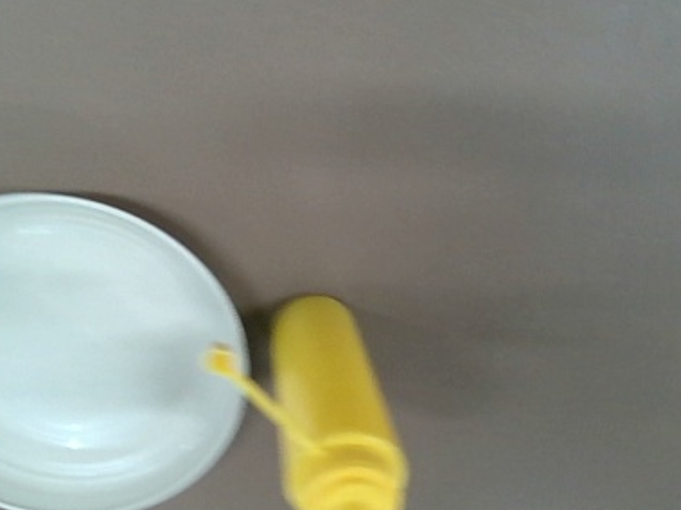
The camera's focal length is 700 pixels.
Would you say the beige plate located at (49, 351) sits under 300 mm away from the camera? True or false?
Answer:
False.
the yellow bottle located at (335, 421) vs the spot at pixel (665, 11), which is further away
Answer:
spot at pixel (665, 11)
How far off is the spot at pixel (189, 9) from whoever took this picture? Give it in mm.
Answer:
336
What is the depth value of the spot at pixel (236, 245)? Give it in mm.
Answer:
379
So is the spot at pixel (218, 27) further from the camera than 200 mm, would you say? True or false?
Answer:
True.
